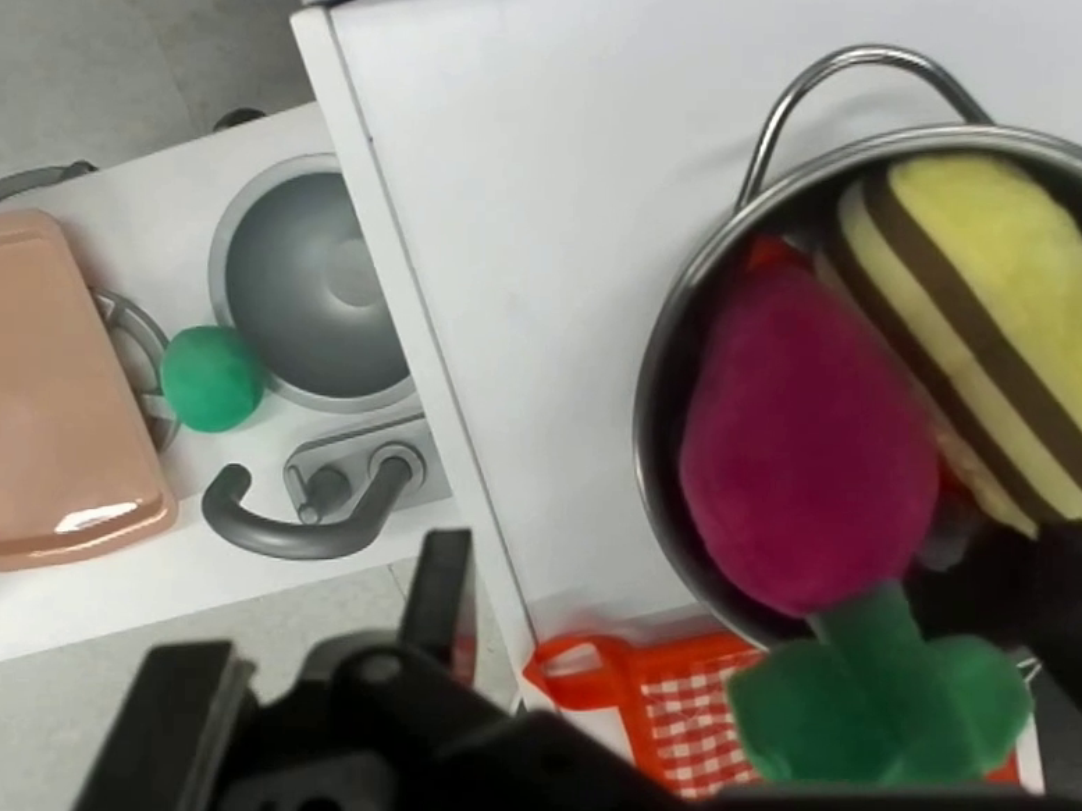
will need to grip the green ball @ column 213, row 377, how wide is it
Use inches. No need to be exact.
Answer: 2 in
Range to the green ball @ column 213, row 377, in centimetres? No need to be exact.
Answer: 63 cm
